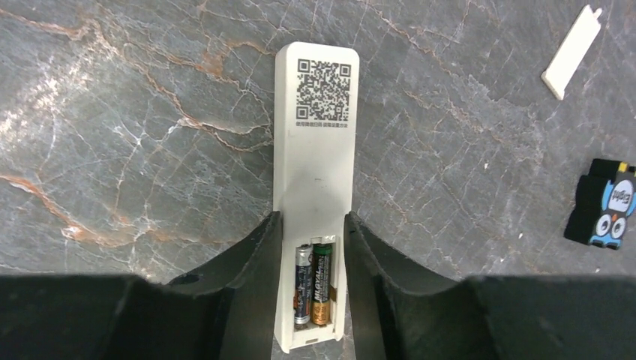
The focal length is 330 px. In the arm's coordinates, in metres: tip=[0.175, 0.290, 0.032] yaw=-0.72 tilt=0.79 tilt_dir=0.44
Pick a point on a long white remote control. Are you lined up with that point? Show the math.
Long white remote control: pixel (316, 67)
Going straight down, the gripper lands at: (309, 215)
Gap right in the picture ≈ 0.002 m
Gap up in the picture ≈ 0.066 m
Picture right, in the arm's axes = (cos(yaw), sin(yaw)) = (cos(-0.72), sin(-0.72)) = (0.752, -0.659)
Picture up, in the arm's axes = (-sin(yaw), cos(yaw)) = (0.659, 0.752)
Move = gap right × picture right + gap up × picture up = 0.002 × (0.752, -0.659) + 0.066 × (0.659, 0.752) = (0.045, 0.048) m
Goal = tip + move = (0.175, 0.290) + (0.045, 0.048) = (0.220, 0.338) m
Distance to move = √(0.045² + 0.048²) = 0.066 m
Lined up (within 0.02 m)? 0.066 ≥ 0.02, so no
